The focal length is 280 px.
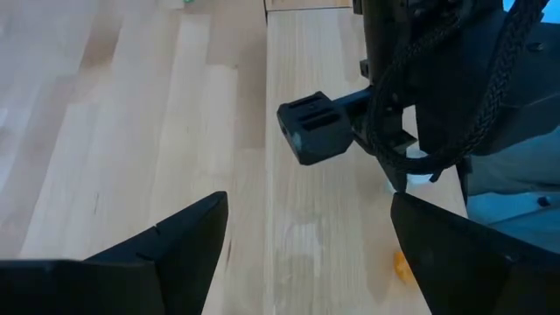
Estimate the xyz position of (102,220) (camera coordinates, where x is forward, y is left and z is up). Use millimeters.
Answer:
(331, 212, -71)

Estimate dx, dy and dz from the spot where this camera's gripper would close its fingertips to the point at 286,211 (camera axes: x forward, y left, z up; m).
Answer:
(0.173, 0.006, -0.032)

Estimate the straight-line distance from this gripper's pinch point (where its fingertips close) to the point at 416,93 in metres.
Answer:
0.10

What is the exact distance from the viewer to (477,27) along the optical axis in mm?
134

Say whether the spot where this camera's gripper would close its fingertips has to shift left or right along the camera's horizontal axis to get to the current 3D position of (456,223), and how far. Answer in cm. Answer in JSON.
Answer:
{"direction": "right", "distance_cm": 3.8}

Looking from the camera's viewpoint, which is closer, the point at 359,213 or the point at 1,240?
the point at 359,213

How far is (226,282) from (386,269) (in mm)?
164

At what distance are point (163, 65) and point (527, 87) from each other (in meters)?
0.42

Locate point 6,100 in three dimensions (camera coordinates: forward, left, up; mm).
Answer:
(397, 390, 85)

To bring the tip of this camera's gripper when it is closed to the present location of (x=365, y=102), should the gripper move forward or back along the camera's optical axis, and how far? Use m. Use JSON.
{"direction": "forward", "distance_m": 0.068}

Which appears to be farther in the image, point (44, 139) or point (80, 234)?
point (44, 139)

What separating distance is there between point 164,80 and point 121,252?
386 millimetres

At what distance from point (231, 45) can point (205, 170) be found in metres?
0.20

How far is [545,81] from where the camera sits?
0.383 ft

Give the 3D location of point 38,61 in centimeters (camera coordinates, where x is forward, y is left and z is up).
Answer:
(42.1, 36.6, 14.8)

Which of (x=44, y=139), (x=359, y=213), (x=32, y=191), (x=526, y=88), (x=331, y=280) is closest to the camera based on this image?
(x=526, y=88)

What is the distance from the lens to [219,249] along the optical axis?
0.10 metres

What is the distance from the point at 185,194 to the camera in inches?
13.35

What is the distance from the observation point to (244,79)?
0.40 meters

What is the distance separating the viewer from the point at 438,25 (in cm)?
14.1

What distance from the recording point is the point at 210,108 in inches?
14.97

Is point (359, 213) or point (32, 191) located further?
point (32, 191)

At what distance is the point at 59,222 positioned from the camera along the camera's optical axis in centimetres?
33.2

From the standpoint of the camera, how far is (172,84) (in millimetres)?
398

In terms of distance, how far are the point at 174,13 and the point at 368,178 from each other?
39.4 cm

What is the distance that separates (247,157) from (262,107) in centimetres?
7.4

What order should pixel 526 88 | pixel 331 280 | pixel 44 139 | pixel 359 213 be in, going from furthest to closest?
pixel 44 139
pixel 359 213
pixel 331 280
pixel 526 88
